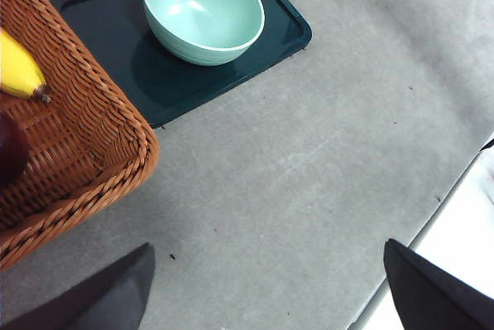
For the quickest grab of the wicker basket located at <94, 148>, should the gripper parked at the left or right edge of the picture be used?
left

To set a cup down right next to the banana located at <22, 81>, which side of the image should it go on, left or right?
left

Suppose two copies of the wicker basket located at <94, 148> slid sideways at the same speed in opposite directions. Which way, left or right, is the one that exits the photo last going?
right

